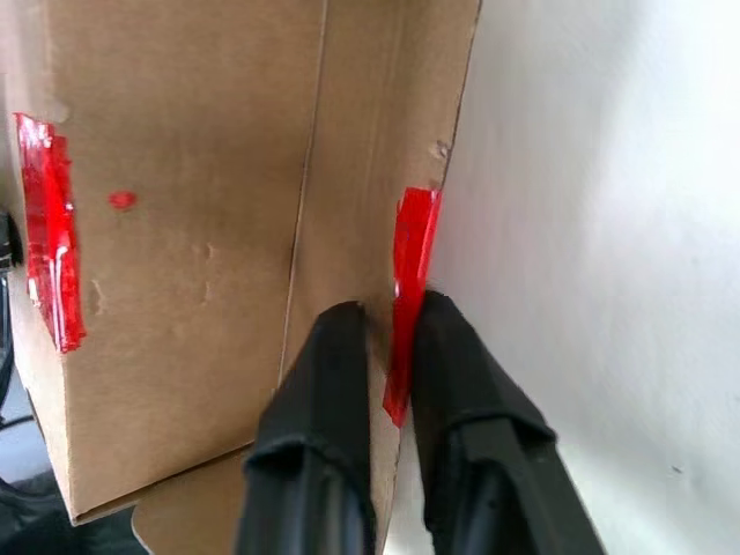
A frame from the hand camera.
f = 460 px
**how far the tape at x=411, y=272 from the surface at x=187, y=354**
7 cm.

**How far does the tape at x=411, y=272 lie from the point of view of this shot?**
8 cm.

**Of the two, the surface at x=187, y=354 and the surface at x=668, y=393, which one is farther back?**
The surface at x=187, y=354.

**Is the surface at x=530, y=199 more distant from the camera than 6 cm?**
Yes.

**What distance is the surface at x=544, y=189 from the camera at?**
9 cm.

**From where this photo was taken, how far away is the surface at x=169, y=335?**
11 cm.

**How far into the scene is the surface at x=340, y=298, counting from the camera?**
11 cm.

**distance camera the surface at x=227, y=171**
10 cm.

